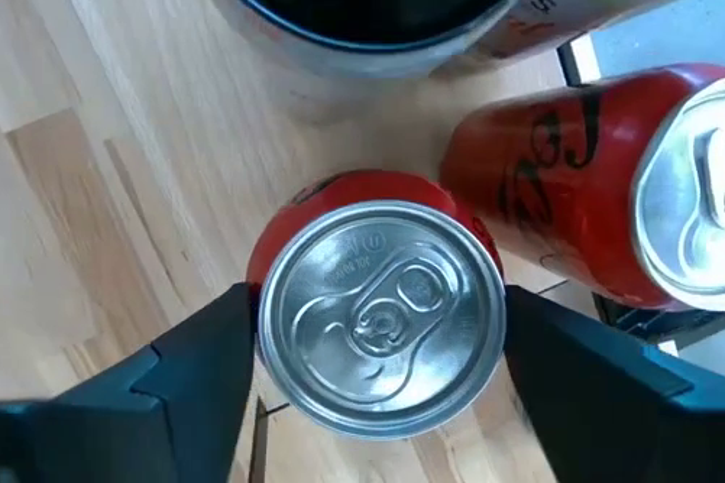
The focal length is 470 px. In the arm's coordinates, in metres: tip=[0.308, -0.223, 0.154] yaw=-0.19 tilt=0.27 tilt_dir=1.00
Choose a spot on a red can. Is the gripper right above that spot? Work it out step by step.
Red can: pixel (378, 317)
Going straight down, the gripper lands at: (390, 304)
Error right in the picture ≈ -0.004 m
Error up in the picture ≈ 0.000 m
Picture right, in the arm's axes = (cos(yaw), sin(yaw)) = (cos(-0.19), sin(-0.19)) = (0.982, -0.189)
Picture up, in the arm's axes = (-sin(yaw), cos(yaw)) = (0.189, 0.982)
Move = error right × picture right + error up × picture up = -0.004 × (0.982, -0.189) + 0.000 × (0.189, 0.982) = (-0.004, 0.001) m
New position = tip + move = (0.308, -0.223) + (-0.004, 0.001) = (0.304, -0.222) m
Distance to move = √((-0.004)² + 0.001²) = 0.004 m
Lined up (within 0.02 m)? 0.004 < 0.02, so yes
